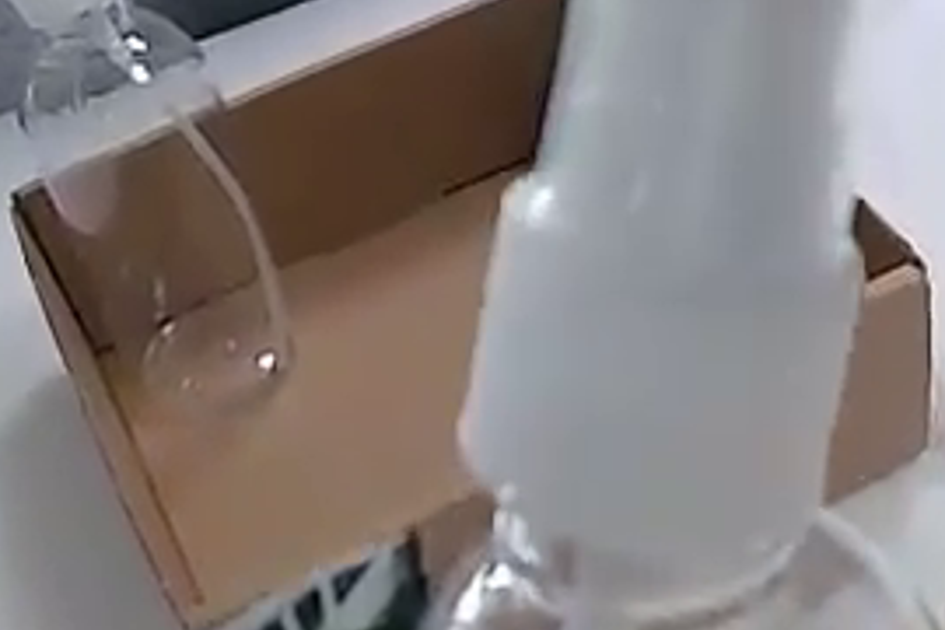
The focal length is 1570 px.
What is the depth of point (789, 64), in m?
0.089
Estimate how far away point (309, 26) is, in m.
0.505
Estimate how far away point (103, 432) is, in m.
0.313
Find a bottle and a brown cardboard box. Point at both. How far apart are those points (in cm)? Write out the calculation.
Bottle: at (190, 306), depth ~ 37.7 cm
Brown cardboard box: at (369, 159), depth ~ 40.3 cm
Offset in the image plane ~ 5.4 cm
Depth offset = 40.3 - 37.7 = 2.6 cm
Total distance = sqrt(offset in the image plane**2 + depth offset**2) = sqrt(5.4**2 + 2.6**2) = 6.0 cm
